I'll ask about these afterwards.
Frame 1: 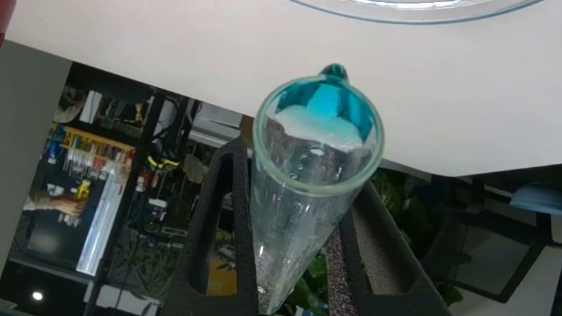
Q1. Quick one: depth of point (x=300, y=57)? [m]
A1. around 0.291 m

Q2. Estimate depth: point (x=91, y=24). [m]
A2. around 0.347 m

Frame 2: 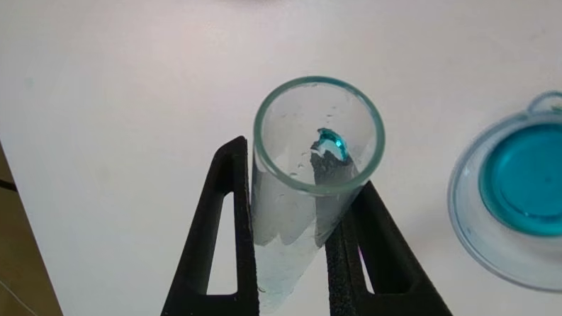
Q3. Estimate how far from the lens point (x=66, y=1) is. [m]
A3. around 0.343 m

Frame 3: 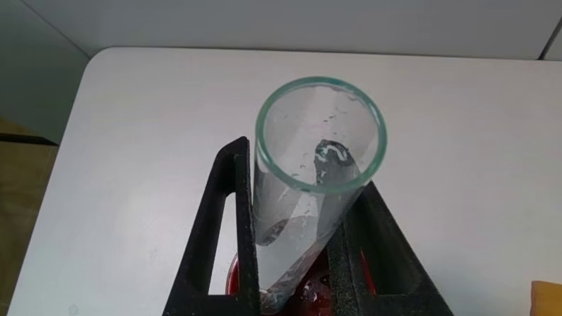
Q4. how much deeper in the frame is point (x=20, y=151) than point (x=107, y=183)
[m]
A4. around 1.013 m

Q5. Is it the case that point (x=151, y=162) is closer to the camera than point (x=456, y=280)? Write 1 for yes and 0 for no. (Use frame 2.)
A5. 0

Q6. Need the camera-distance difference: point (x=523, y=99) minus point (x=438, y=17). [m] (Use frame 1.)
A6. around 0.136 m

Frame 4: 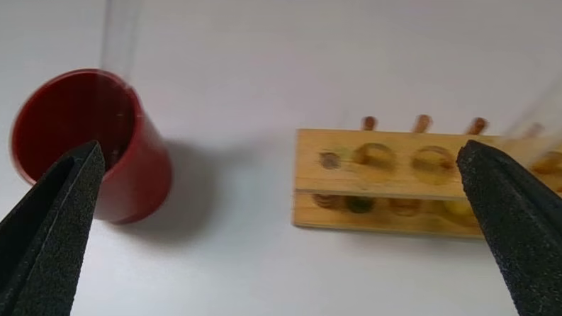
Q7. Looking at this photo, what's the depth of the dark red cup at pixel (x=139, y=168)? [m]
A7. around 0.272 m

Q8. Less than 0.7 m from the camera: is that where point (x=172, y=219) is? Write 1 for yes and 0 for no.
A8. 1

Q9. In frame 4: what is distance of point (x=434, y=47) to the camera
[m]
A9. around 0.379 m

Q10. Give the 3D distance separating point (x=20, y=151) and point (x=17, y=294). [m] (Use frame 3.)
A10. around 1.203 m

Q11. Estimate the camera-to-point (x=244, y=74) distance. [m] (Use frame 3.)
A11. around 0.399 m

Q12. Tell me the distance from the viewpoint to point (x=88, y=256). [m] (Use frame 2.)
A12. around 0.406 m

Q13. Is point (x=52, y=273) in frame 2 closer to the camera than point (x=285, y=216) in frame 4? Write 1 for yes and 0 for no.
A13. 0

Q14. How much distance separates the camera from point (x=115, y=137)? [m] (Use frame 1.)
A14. around 2.099 m

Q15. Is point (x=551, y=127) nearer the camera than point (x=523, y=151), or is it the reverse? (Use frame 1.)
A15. point (x=551, y=127)

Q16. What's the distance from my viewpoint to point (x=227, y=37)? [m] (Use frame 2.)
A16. around 0.300 m

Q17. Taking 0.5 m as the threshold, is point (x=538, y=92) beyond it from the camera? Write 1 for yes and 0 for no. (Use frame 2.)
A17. 0

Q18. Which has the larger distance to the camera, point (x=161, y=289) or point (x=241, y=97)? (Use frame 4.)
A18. point (x=241, y=97)

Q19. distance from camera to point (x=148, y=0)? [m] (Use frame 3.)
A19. around 0.354 m

